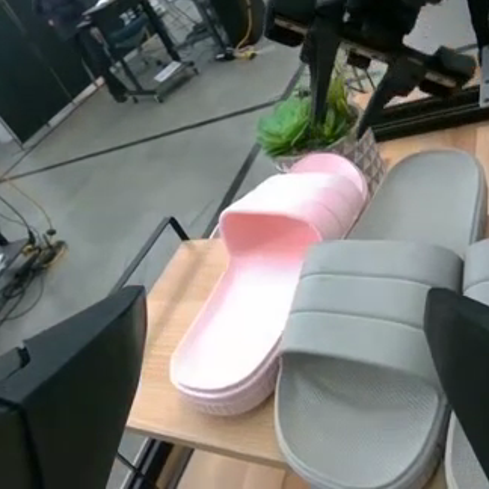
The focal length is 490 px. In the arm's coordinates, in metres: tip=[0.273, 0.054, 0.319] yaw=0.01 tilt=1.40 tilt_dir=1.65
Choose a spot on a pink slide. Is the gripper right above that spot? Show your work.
Pink slide: pixel (276, 269)
Spot straight below the gripper: below the image
Offset right in the image: about -0.054 m
Offset up in the image: about 0.259 m
Image right, in the arm's axes = (cos(yaw), sin(yaw)) = (cos(0.01), sin(0.01)) = (1.000, 0.010)
Image up, in the arm's axes = (-sin(yaw), cos(yaw)) = (-0.010, 1.000)
Move = offset right * image right + offset up * image up = -0.054 * (1.000, 0.010) + 0.259 * (-0.010, 1.000) = (-0.057, 0.258) m
Target = tip + move = (0.273, 0.054) + (-0.057, 0.258) = (0.216, 0.312) m
Distance to move = sqrt((-0.057)^2 + 0.258^2) = 0.264 m
Lined up (within 0.02 m)? 0.264 >= 0.02, so no
